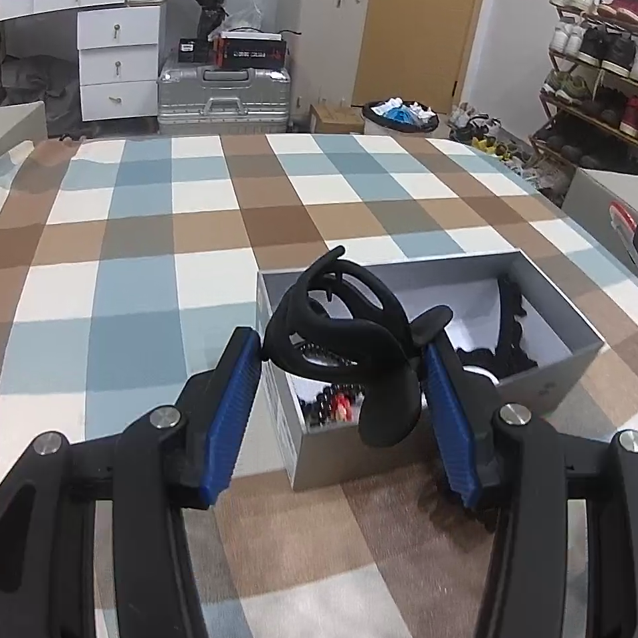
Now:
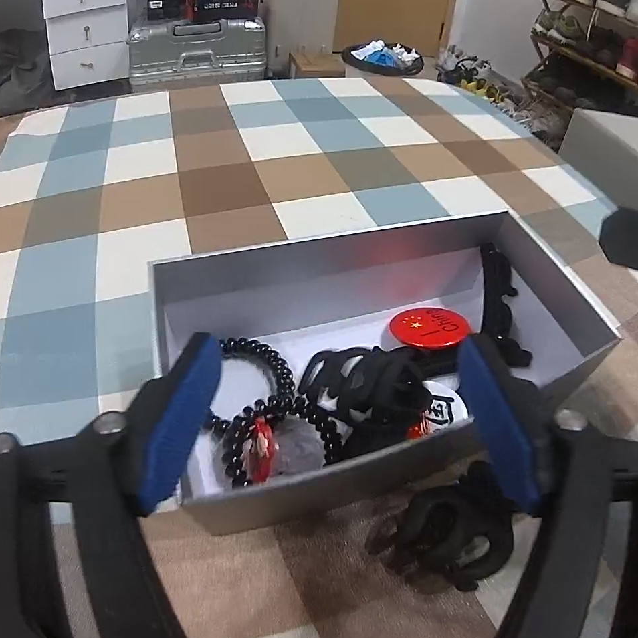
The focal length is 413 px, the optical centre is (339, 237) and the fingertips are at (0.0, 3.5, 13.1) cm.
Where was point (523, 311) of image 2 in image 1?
[531, 327]
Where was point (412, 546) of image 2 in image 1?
[450, 502]
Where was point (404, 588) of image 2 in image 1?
[447, 535]
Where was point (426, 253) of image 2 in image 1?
[452, 281]
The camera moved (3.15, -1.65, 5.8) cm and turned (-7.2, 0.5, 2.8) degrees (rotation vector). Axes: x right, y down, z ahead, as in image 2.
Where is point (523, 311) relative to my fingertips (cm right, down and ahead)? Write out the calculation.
Match in image 1: (531, 327)
Lens distortion: too large to triangulate
Depth by eye ≈ 20.5 cm
Right of the camera ≈ 10.0 cm
Down from the camera ≈ 4.0 cm
From the fingertips = (right, down, depth) - fingertips = (10.0, 4.0, 20.5) - (0.0, 3.5, 13.1) = (10.0, 0.5, 7.4) cm
Would closing now pinch that exact spot? no
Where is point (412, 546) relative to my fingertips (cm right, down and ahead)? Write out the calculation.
Match in image 1: (450, 502)
Lens distortion: too large to triangulate
Depth by eye ≈ 11.5 cm
Right of the camera ≈ 2.6 cm
Down from the camera ≈ 11.0 cm
From the fingertips = (right, down, depth) - fingertips = (2.6, 11.0, 11.5) - (0.0, 3.5, 13.1) = (2.6, 7.5, -1.6) cm
Would closing now pinch that exact spot? no
